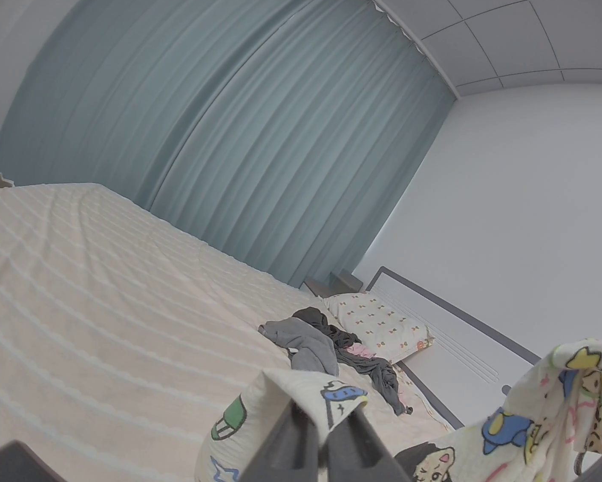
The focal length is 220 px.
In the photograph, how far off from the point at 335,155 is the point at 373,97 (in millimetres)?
632

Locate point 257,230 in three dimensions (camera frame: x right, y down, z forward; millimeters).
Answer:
(-320, -80, 1609)

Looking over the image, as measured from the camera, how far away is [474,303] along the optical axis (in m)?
0.907

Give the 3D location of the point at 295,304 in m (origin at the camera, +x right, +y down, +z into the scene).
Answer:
(-0.032, 0.337, 1.155)

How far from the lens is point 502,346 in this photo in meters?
0.664

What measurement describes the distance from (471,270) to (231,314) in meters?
1.227

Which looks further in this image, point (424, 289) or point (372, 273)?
point (372, 273)

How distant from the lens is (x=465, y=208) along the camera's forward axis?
125.4 cm

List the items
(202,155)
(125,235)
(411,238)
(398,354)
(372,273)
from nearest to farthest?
1. (125,235)
2. (398,354)
3. (202,155)
4. (411,238)
5. (372,273)

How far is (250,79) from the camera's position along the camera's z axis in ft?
4.399

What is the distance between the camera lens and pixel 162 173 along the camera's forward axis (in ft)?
4.294

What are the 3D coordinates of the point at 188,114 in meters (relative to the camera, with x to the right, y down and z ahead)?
(-0.737, -0.834, 1.277)

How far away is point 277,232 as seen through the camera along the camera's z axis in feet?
5.471

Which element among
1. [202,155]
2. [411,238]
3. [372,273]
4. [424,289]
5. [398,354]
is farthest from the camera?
[372,273]

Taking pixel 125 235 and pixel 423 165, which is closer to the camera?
pixel 125 235

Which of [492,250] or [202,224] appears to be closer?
[492,250]

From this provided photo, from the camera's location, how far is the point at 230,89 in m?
1.313

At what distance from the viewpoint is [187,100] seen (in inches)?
49.27

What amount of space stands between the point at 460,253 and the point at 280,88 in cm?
161.7

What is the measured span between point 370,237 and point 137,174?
1880mm

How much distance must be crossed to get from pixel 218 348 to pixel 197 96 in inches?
59.82

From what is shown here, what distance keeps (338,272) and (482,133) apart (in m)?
1.749

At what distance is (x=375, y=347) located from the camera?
3.079 ft
